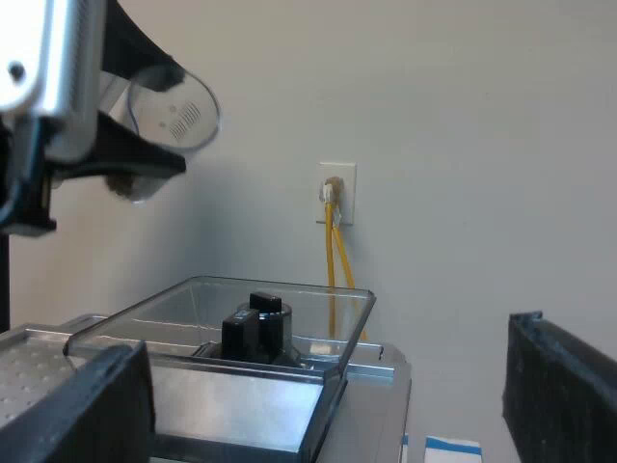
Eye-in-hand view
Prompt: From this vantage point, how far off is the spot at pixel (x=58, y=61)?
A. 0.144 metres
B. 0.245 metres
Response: B.

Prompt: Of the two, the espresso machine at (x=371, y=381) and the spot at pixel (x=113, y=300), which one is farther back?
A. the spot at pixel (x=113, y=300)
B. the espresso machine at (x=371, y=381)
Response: A.

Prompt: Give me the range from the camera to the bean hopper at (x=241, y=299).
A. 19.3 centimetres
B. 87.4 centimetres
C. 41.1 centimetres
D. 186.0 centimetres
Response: C.

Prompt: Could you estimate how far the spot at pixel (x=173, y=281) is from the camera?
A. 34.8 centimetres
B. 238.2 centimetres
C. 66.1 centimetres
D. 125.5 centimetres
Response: D.

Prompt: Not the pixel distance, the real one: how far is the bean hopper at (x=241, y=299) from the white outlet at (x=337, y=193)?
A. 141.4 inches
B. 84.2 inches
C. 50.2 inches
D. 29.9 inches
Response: D.

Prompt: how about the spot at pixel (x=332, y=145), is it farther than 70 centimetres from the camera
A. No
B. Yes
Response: B.

